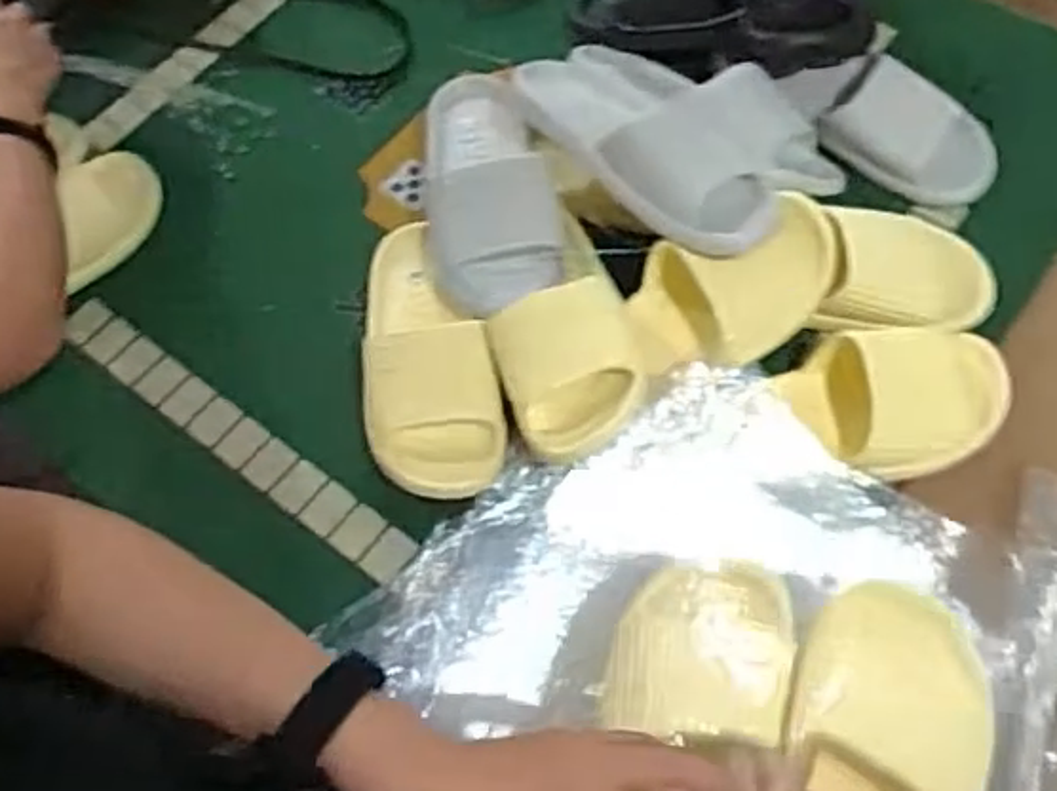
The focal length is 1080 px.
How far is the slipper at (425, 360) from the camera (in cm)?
83.8
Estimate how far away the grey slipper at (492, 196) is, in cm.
89.8
